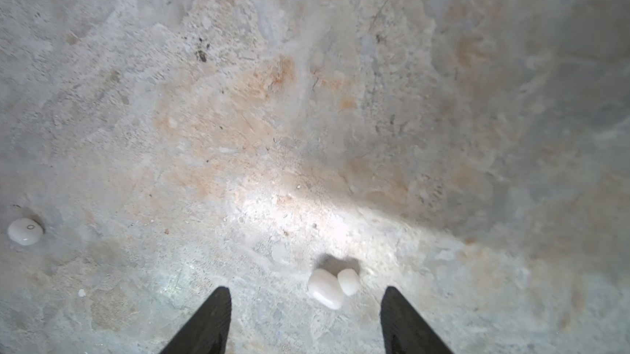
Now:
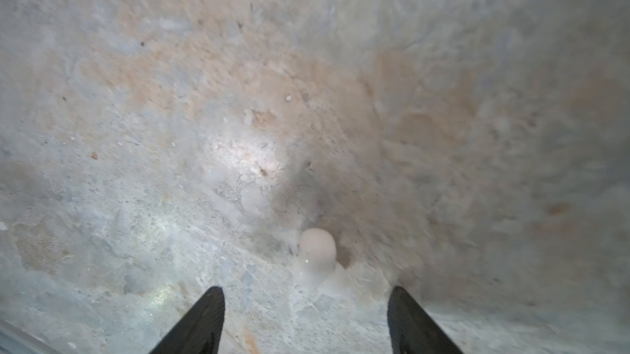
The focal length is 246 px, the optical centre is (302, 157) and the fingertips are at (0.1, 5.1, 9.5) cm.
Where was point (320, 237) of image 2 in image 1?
[327, 275]
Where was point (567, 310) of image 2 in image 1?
[500, 311]
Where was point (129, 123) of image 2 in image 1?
[195, 208]
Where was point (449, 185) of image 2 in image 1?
[403, 232]
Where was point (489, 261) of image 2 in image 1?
[441, 280]
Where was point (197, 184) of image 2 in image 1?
[240, 245]
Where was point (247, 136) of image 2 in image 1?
[274, 211]
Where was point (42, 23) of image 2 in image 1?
[143, 152]
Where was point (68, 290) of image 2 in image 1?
[128, 344]
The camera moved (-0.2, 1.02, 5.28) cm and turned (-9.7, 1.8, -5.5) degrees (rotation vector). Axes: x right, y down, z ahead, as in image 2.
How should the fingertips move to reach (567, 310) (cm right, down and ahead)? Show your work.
Same point in image 1: (500, 311)
Lens distortion: small
With the camera's turn undone = (500, 311) rotated by (9.7, -1.8, 5.5) degrees = (459, 271)
Shift in x = 459 − 567 = -108 px
Pixels from centre = 459 − 302 = 157 px
Depth = (focal length × move right − pixels from centre × move ahead) / shift = (246 × (-0.2) − 157 × 5.28) / (-108) = (-49.2 − 828.96) / (-108) = -878.16 / (-108) = 8.1 cm
Right of the camera ≈ 8.8 cm
Down from the camera ≈ 4.7 cm
From the fingertips = (right, down, depth) − fingertips = (8.8, 4.7, 8.1) − (0.1, 5.1, 9.5) = (8.7, -0.4, -1.4) cm
Between the fingers? no
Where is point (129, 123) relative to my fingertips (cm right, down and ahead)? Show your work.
Same point in image 1: (195, 208)
Lens distortion: small
With the camera's turn undone = (195, 208) rotated by (9.7, -1.8, 5.5) degrees = (185, 155)
Shift in x = 185 − 129 = 56 px
Pixels from centre = 185 − 302 = -117 px
Depth = (focal length × move right − pixels from centre × move ahead) / shift = (246 × (-0.2) − (-117) × 5.28) / 56 = (-49.2 − (-617.76)) / 56 = 568.56 / 56 = 10.2 cm
Right of the camera = (x − centre x) × depth / focal length = (129 − 302) × 10.2 / 246 = -7.2 cm
Down from the camera = (y − centre y) × depth / focal length = (123 − 157) × 10.2 / 246 = -1.4 cm
From the fingertips = (right, down, depth) − fingertips = (-7.2, -1.4, 10.2) − (0.1, 5.1, 9.5) = (-7.3, -6.5, 0.7) cm
Between the fingers? no
